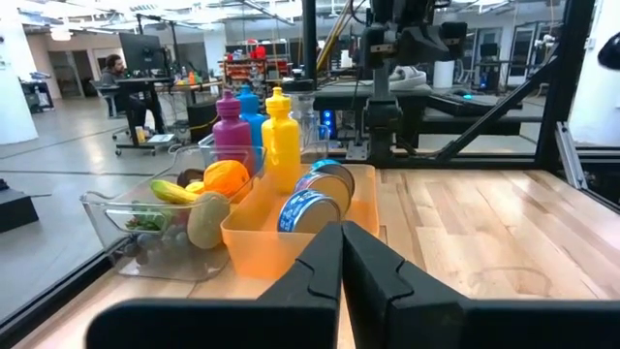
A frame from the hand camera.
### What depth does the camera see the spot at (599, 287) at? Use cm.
34 cm

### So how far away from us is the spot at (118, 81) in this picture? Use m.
3.99 m

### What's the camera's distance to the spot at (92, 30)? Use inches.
196 in

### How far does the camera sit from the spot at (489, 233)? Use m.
0.45 m

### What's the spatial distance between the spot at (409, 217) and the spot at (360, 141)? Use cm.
41 cm

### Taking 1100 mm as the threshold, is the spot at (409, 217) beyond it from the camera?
no

